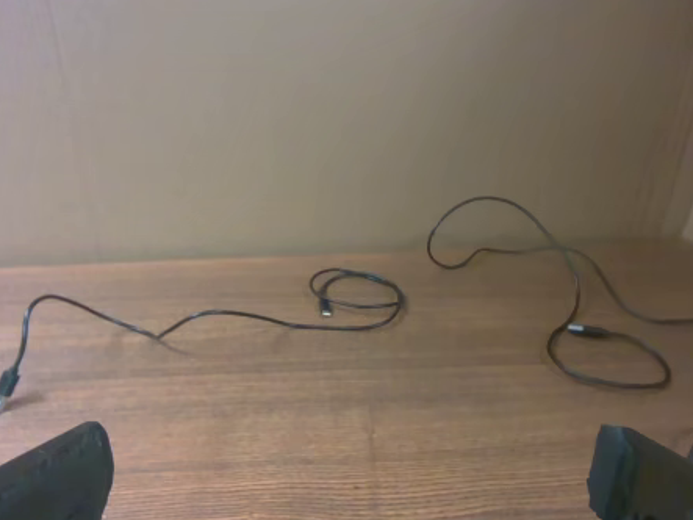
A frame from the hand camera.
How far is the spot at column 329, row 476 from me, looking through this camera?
I'd say 12.7 inches.

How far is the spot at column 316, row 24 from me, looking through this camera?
I'd say 21.3 inches.

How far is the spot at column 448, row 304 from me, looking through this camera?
I'd say 20.6 inches.

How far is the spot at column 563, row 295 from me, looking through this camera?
I'd say 21.2 inches.

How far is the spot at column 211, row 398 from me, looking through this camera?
I'd say 15.5 inches.

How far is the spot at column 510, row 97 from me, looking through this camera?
I'd say 23.3 inches.

